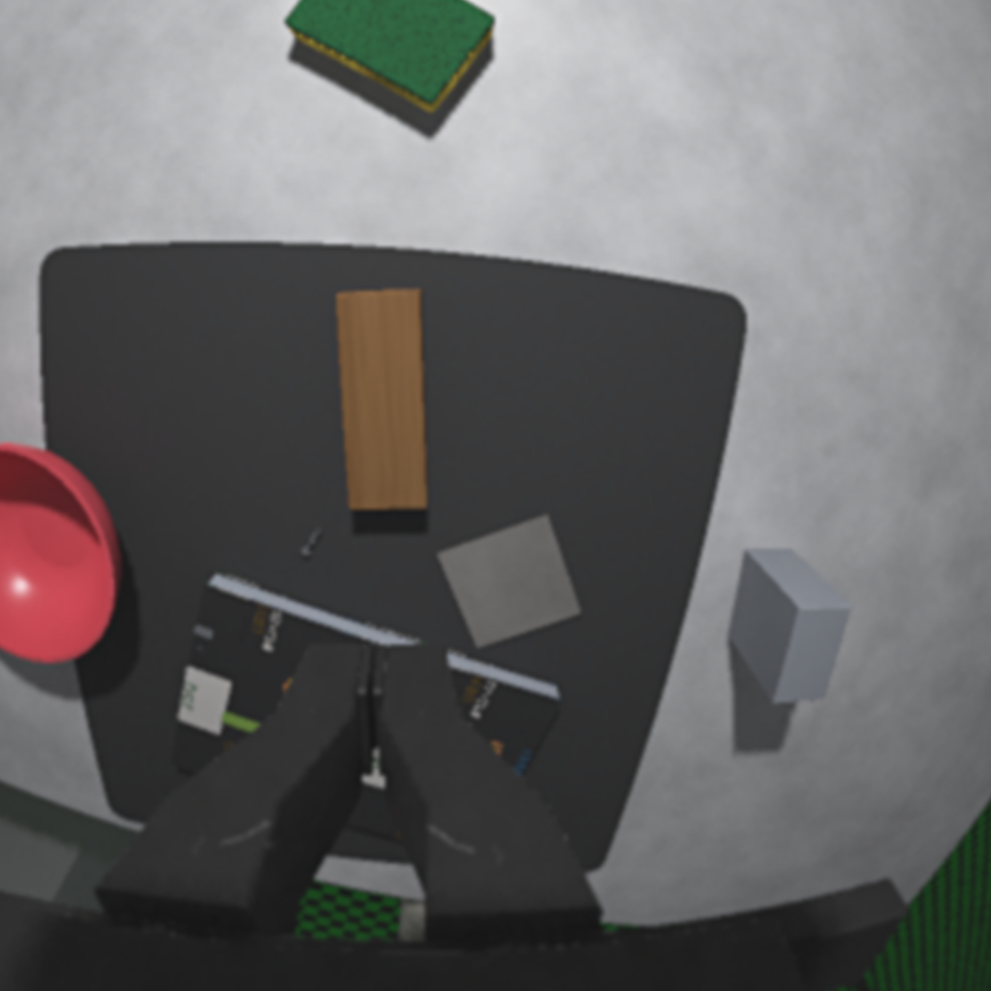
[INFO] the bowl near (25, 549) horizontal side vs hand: left
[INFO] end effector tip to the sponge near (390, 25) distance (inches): 12.4
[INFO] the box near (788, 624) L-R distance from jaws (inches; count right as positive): +7.9
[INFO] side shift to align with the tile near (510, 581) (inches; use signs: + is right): +2.2
